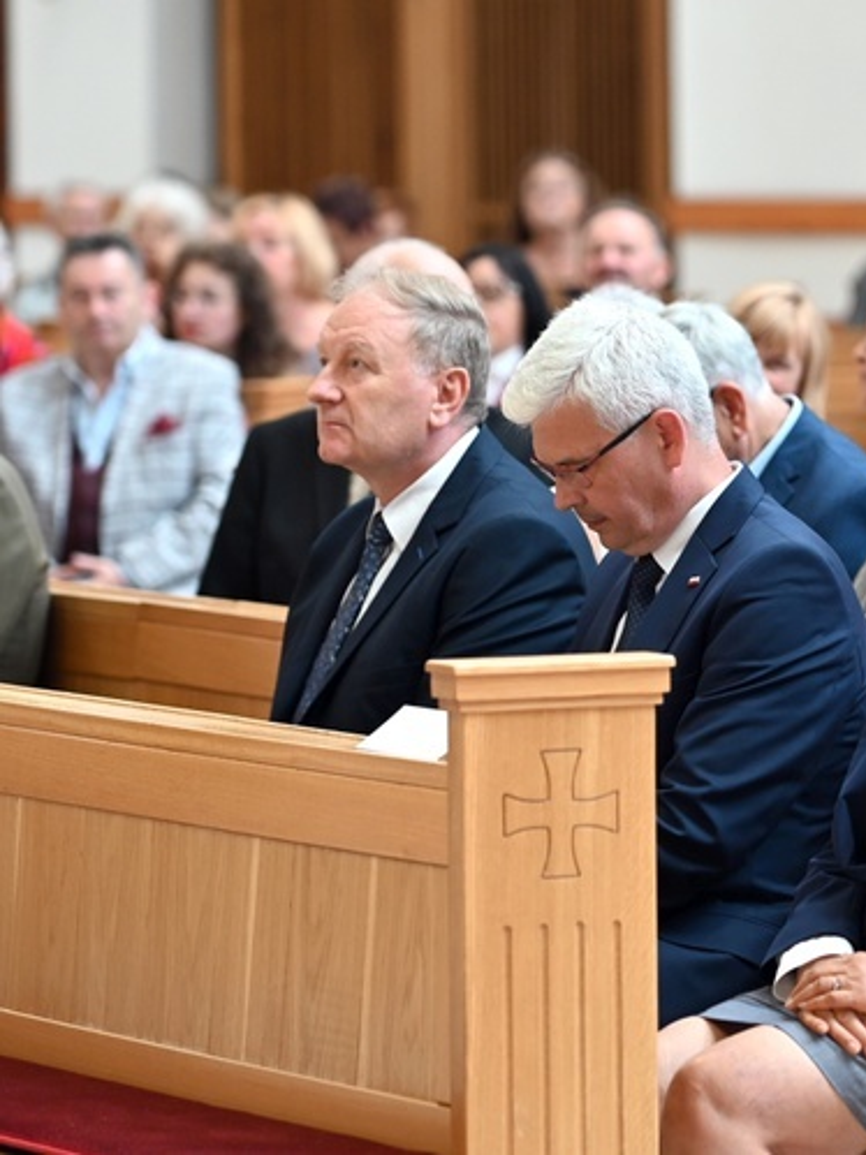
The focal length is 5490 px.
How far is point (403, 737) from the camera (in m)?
6.531
